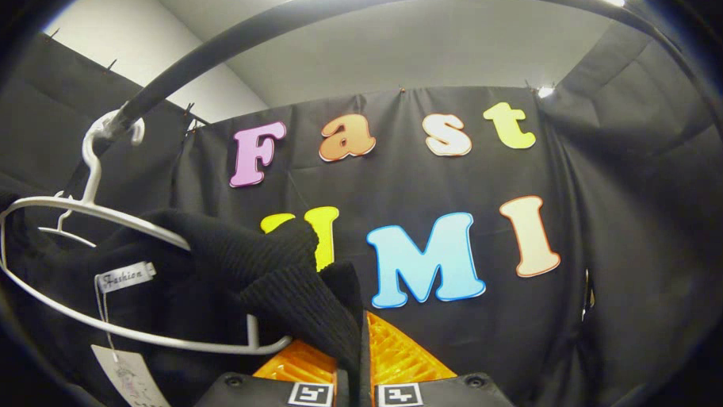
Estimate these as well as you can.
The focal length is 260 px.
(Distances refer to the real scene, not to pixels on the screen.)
<question>how far apart the spot at (409, 128) and the spot at (244, 153)
No need to be exact.</question>
<answer>It comes to 73 cm.</answer>
<question>How far back from the lens is the spot at (244, 153)? No need to be exact.</question>
<answer>I'd say 105 cm.</answer>
<question>Which is more close to camera, the spot at (327, 114) or the spot at (411, 163)?</question>
<answer>The spot at (411, 163) is closer.</answer>
<question>Estimate depth: the spot at (476, 51). No need to be exact.</question>
<answer>That's 190 cm.</answer>
<question>Which of these two is further from the camera: the spot at (407, 307), the spot at (409, 128)?</question>
<answer>The more distant is the spot at (409, 128).</answer>
<question>I'm wondering how far the spot at (327, 114) is from the spot at (487, 57). No need to be exact.</question>
<answer>roughly 208 cm</answer>
<question>What's the z-distance of the spot at (487, 57) from the camera? No need to be exact.</question>
<answer>Around 195 cm.</answer>
<question>I need the actual distance from the spot at (476, 51) to the spot at (407, 307), not the on-screen one. No need to be exact.</question>
<answer>Somewhere around 259 cm.</answer>
